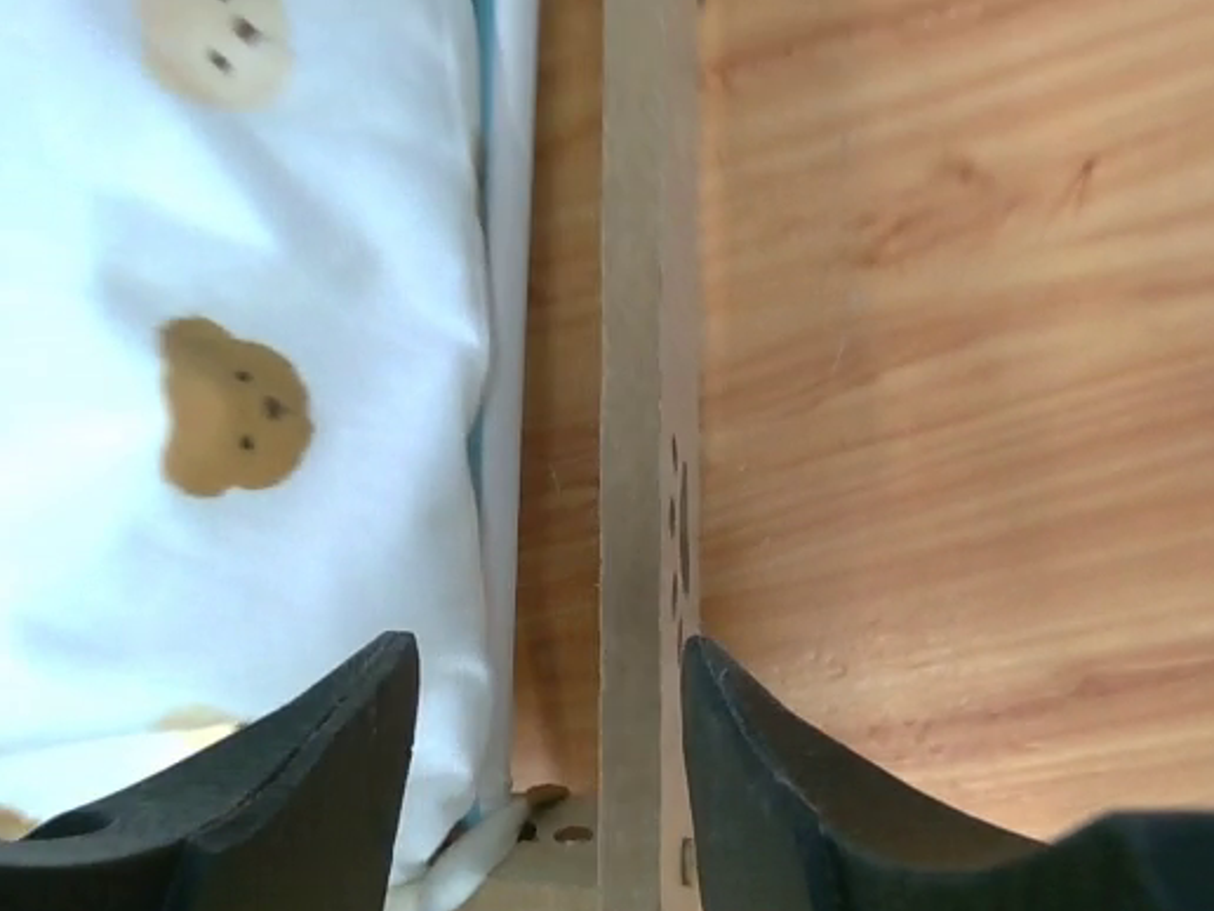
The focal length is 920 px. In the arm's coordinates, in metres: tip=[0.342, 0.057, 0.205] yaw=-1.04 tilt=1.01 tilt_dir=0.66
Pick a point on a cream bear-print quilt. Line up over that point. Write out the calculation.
Cream bear-print quilt: at (165, 316)
Spot straight below the gripper: (602, 660)
Gap right in the image: about -0.081 m
Gap up in the image: about 0.069 m
Image right, in the arm's axes = (cos(yaw), sin(yaw)) = (cos(-1.04), sin(-1.04)) = (0.506, -0.862)
Image up, in the arm's axes = (-sin(yaw), cos(yaw)) = (0.862, 0.506)
Move = gap right * image right + gap up * image up = -0.081 * (0.506, -0.862) + 0.069 * (0.862, 0.506) = (0.018, 0.105) m
Target = tip + move = (0.342, 0.057) + (0.018, 0.105) = (0.360, 0.162) m
Length of the move = sqrt(0.018^2 + 0.105^2) = 0.107 m
Lined up to begin with (within 0.02 m)? 0.107 >= 0.02, so no
